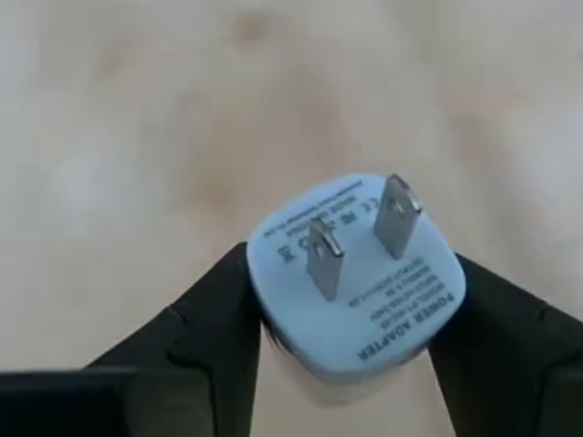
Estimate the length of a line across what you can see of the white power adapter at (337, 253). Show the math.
True span ≈ 3.1 cm
Opposite edges: (299, 196), (408, 360)
Span in pixels = √((408 − 299)² + (360 − 196)²) = 197 px
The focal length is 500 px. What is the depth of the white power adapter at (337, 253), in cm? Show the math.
Depth = focal length × true span / span in pixels = 500 × 3.1 / 197 = 7.9 cm
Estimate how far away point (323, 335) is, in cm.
7.5
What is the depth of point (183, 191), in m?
0.19
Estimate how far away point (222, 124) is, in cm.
20.5
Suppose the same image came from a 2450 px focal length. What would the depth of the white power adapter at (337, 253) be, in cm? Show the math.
Depth = focal length × true span / span in pixels = 2450 × 3.1 / 197 = 38.6 cm
